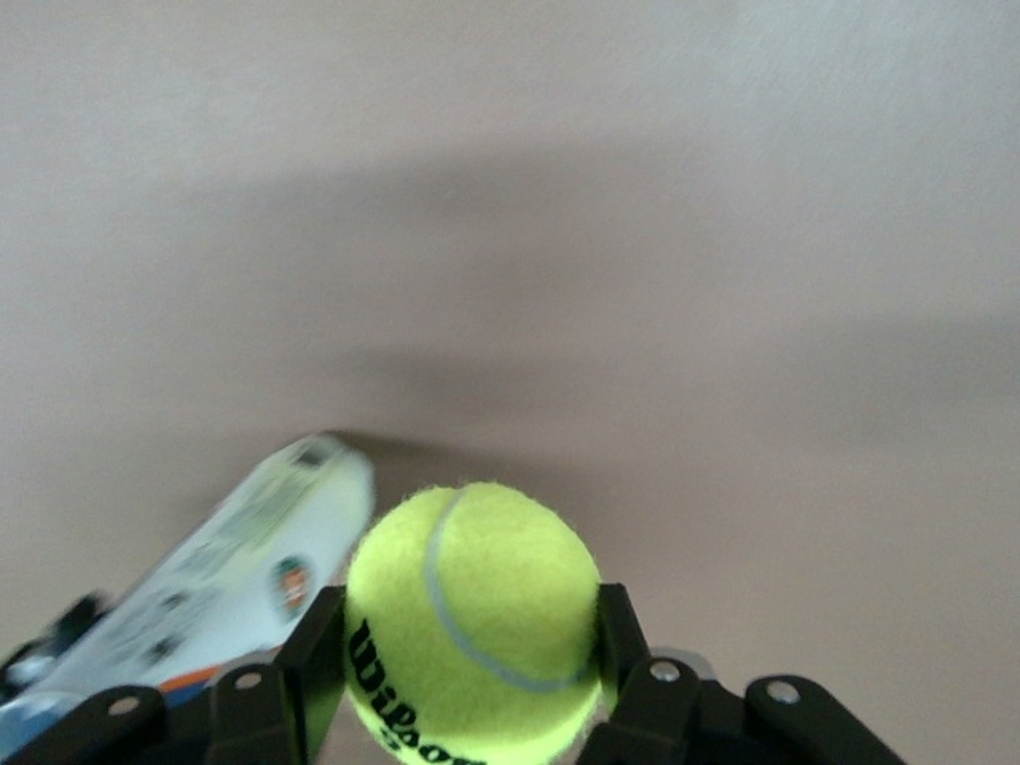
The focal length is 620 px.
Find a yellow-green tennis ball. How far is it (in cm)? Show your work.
Position in the image: (472, 588)
Opposite edges: (346, 623), (595, 623)
Span in the image = 595 − 346 = 249 px
True span ≈ 5.3 cm
Depth = focal length × true span ÷ span in the image = 620 × 5.3 ÷ 249 = 13.2 cm
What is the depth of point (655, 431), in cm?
34.5
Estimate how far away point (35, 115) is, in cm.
33.5
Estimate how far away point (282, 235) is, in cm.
33.8
